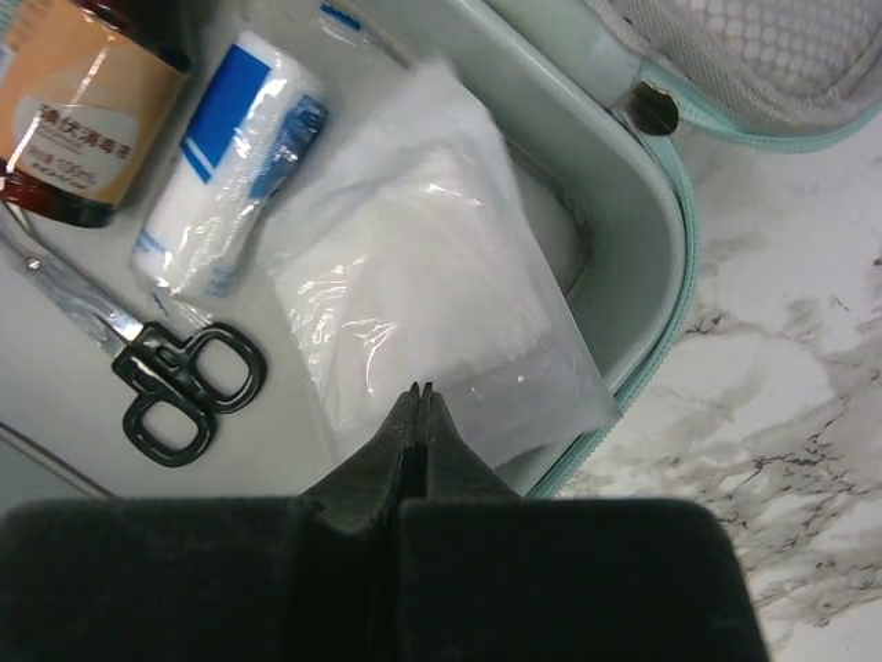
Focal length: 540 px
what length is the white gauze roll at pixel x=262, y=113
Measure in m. Approximately 0.085 metres.
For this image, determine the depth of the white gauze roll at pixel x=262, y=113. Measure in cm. Approximately 16.5 centimetres.
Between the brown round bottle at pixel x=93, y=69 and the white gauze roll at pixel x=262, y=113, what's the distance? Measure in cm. Approximately 4.6 centimetres.
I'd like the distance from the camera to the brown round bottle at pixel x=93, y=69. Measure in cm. Approximately 15.0 centimetres.
